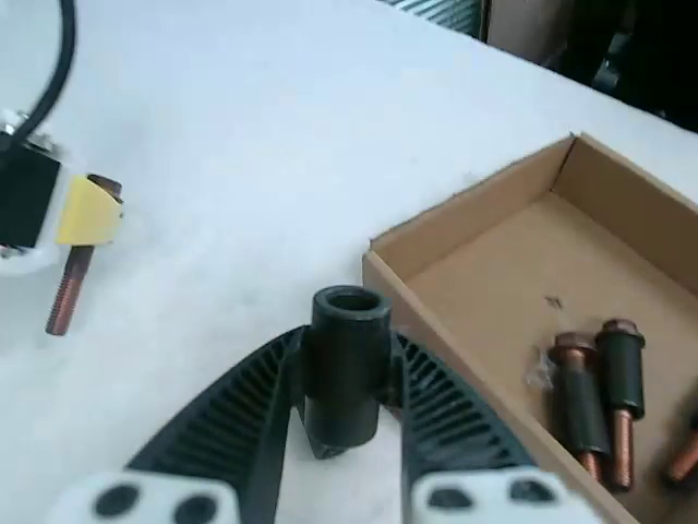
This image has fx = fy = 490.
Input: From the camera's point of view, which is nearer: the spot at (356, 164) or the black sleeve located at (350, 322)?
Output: black sleeve located at (350, 322)
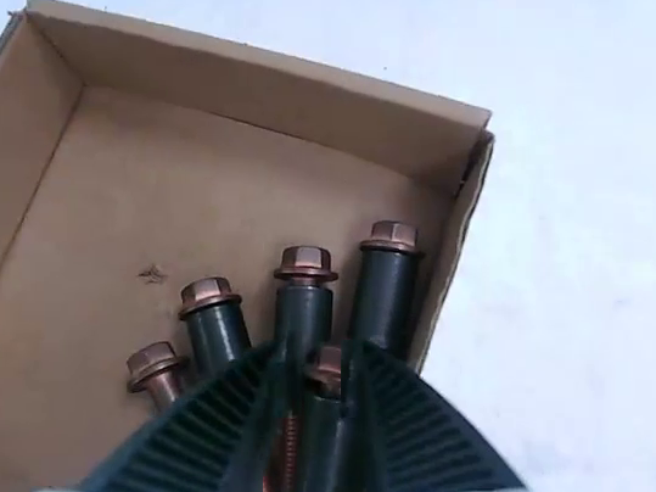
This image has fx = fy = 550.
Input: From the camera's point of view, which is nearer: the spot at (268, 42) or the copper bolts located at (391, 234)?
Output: copper bolts located at (391, 234)
